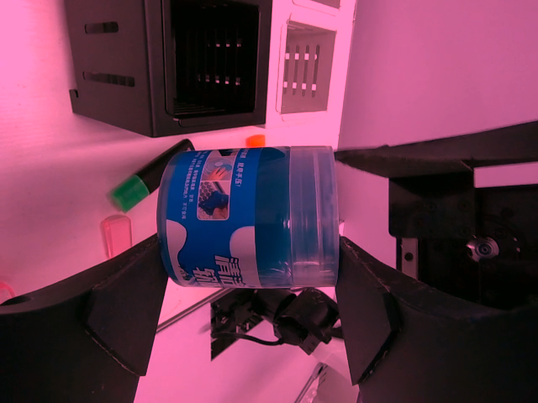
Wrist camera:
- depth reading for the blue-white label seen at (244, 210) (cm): 12.4
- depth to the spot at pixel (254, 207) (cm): 12.3
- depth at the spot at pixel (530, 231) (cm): 18.1
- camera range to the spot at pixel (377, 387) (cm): 8.5
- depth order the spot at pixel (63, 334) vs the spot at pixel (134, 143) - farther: spot at pixel (134, 143)
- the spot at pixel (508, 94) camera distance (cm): 49.5
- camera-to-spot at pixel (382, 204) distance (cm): 68.8
